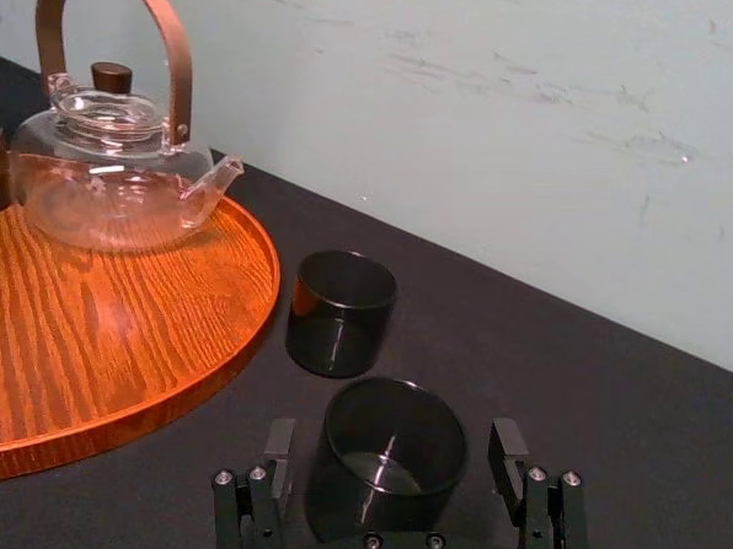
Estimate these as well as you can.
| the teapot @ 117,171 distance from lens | 34.1 centimeters. |
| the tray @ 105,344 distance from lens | 29.1 centimeters. |
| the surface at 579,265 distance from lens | 46.1 centimeters. |
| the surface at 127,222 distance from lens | 35.2 centimeters. |
